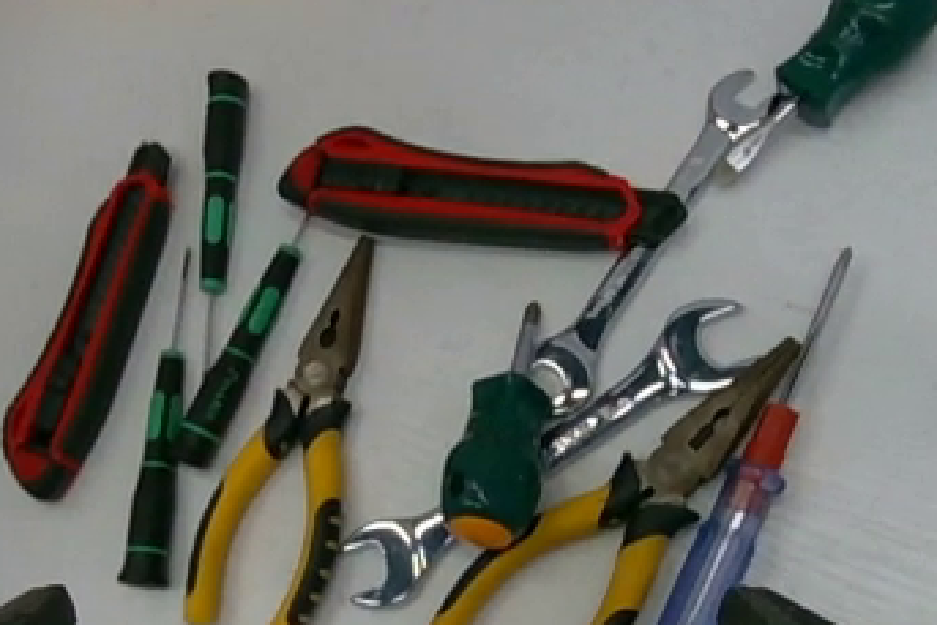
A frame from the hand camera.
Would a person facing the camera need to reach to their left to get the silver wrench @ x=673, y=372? Yes
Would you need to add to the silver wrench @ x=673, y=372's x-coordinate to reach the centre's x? No
